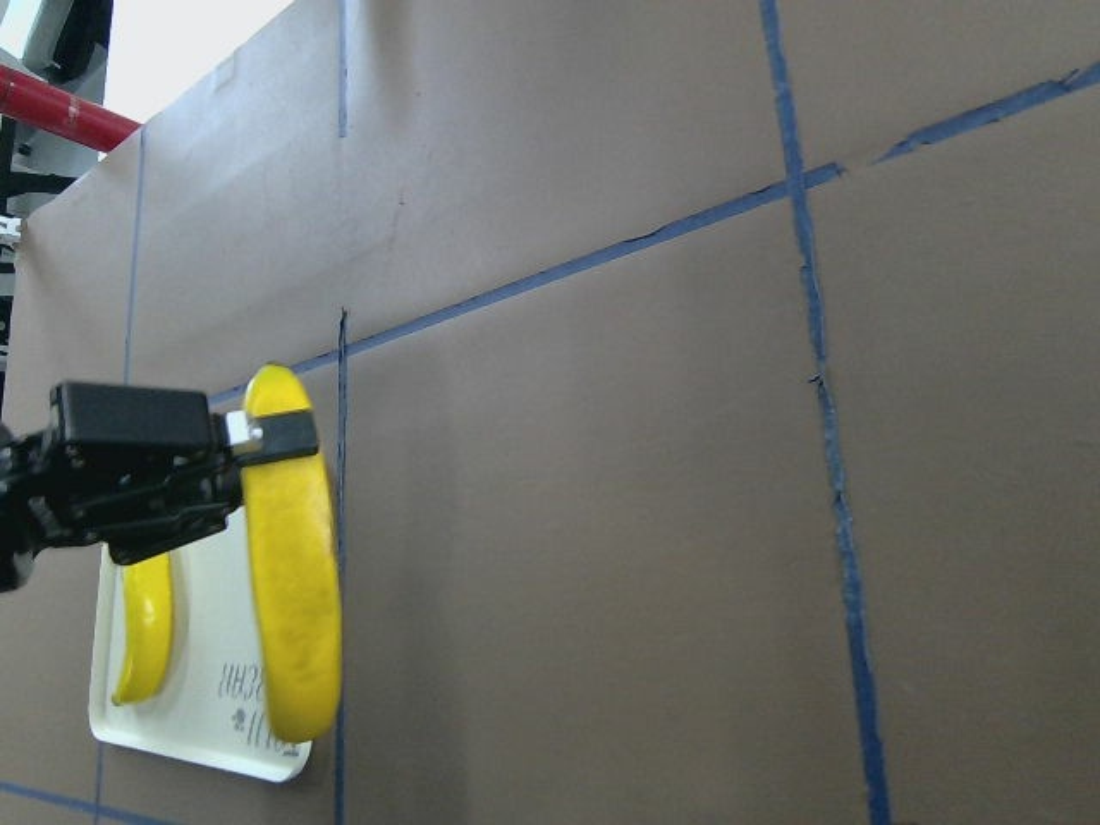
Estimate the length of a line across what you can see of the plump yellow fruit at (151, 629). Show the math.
Physical span ≈ 4.1 cm
Endpoints: (126, 627), (172, 631)
Span in pixels = sqrt((172 - 126)^2 + (631 - 627)^2) = 46 px
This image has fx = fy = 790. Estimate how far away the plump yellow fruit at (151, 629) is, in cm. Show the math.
Depth = focal length * physical span / span in pixels = 790 * 4.1 / 46 = 70.4 cm
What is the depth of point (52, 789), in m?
0.885
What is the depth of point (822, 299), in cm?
42.3
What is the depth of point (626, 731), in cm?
45.6
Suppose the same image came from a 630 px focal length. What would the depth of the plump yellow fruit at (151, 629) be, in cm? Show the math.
Depth = focal length * physical span / span in pixels = 630 * 4.1 / 46 = 56.2 cm
